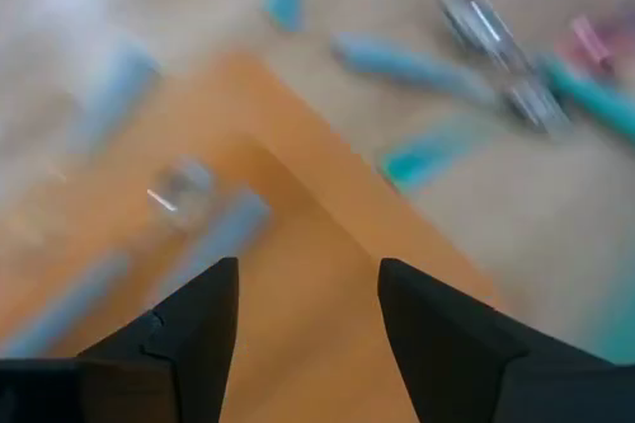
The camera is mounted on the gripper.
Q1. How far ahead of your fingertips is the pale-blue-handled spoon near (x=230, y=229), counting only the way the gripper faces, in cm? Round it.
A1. about 13 centimetres

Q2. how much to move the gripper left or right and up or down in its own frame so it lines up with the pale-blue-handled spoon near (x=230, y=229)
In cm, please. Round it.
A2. left 4 centimetres / down 4 centimetres

